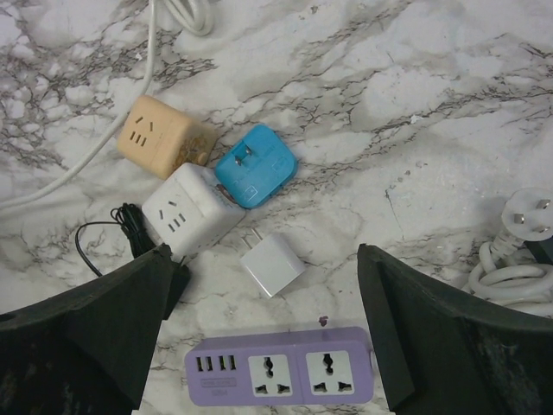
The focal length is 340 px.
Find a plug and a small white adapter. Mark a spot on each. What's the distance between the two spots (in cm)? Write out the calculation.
Plug: at (160, 138), depth ≈ 27.5 cm
Small white adapter: at (271, 263), depth ≈ 28.1 cm
Offset across the image ≈ 13.6 cm
Depth offset = 28.1 - 27.5 = 0.6 cm
Straight-line distance = sqrt(offset across the image^2 + depth offset^2) = sqrt(13.6^2 + 0.6^2) = 13.6 cm
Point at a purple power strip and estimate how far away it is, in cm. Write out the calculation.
Position in the image: (317, 367)
Edges: (187, 378), (370, 364)
Span in the image = sqrt((370 - 187)^2 + (378 - 364)^2) = 184 px
Actual span ≈ 15.8 cm
Depth = focal length * actual span / span in the image = 340 * 15.8 / 184 = 29.2 cm
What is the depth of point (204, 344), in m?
0.309
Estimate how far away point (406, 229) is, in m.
0.278
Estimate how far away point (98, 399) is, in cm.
9.0
